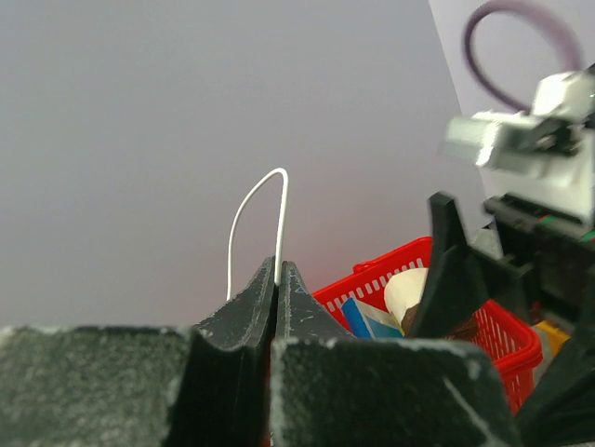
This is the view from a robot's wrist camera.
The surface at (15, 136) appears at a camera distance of 20.1 in.
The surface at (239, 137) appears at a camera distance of 26.5 in.
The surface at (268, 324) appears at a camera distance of 3.4 in.
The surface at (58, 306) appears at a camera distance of 22.0 in.
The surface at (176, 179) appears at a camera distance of 24.8 in.
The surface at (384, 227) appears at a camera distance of 33.9 in.
